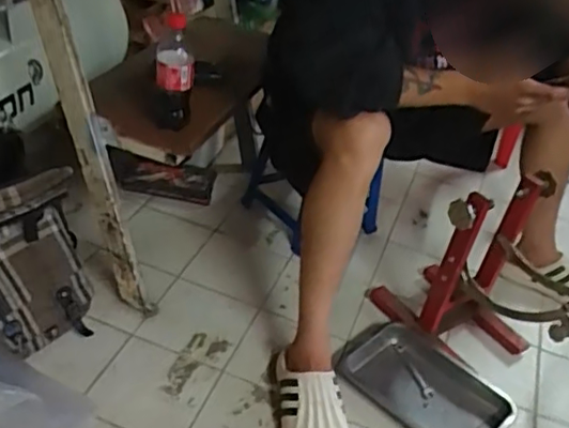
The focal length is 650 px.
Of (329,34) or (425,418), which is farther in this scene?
(425,418)

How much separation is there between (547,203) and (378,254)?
1.280 ft

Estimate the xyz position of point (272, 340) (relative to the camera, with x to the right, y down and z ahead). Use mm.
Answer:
(-25, 254, 1297)

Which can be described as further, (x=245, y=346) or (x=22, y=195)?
(x=245, y=346)

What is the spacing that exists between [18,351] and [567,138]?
1.133 meters

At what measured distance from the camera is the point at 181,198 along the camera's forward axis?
1.576m

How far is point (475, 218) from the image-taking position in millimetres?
1130

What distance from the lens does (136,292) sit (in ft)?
4.187

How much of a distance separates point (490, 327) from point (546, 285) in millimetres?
242

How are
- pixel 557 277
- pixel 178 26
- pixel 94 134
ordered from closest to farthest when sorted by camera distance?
pixel 178 26 → pixel 94 134 → pixel 557 277

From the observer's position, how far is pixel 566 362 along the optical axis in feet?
4.475

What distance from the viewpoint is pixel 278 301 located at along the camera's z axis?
1.370m

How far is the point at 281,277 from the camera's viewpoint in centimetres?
142.2

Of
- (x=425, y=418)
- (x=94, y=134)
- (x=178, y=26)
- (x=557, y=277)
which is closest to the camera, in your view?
(x=178, y=26)

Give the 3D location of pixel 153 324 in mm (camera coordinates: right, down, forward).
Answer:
(-256, 217, 1268)

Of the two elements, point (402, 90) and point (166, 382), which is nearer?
point (402, 90)

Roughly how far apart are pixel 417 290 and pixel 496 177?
1.878ft

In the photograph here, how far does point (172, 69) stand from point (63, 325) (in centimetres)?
50.5

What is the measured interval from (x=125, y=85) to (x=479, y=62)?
61.6cm

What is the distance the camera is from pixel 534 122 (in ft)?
4.437

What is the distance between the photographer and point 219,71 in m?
1.240

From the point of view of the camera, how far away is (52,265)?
1.153 meters

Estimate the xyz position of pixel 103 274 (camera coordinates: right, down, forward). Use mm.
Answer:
(-371, 124, 1329)
